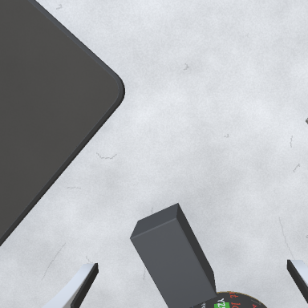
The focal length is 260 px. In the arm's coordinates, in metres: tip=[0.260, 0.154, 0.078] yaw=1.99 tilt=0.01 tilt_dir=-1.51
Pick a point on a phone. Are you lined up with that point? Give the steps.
Phone: at (34, 109)
Where the gripper would land: (192, 251)
Offset right in the image ≈ -0.080 m
Offset up in the image ≈ 0.087 m
Image right, in the arm's axes = (cos(yaw), sin(yaw)) = (cos(1.99), sin(1.99)) = (-0.407, 0.913)
Image up, in the arm's axes = (-sin(yaw), cos(yaw)) = (-0.913, -0.407)
Move = offset right * image right + offset up * image up = -0.080 * (-0.407, 0.913) + 0.087 * (-0.913, -0.407) = (-0.047, -0.108) m
Goal = tip + move = (0.260, 0.154) + (-0.047, -0.108) = (0.213, 0.046) m
Distance to move = sqrt((-0.047)^2 + (-0.108)^2) = 0.118 m
Lined up (within 0.02 m)? 0.118 >= 0.02, so no
